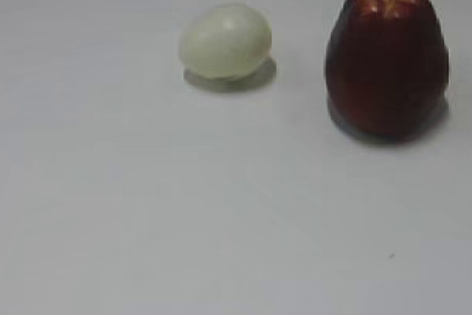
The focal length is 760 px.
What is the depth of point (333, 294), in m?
0.35
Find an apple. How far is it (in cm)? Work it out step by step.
Pixel: (385, 55)
Endpoints: (326, 59), (447, 59)
Size in the image = 447 - 326 = 121 px
Actual size: about 6.1 cm
Distance = focal length * actual size / size in the image = 760 * 6.1 / 121 = 38.3 cm
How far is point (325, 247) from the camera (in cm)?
36.8
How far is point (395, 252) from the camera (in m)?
0.36
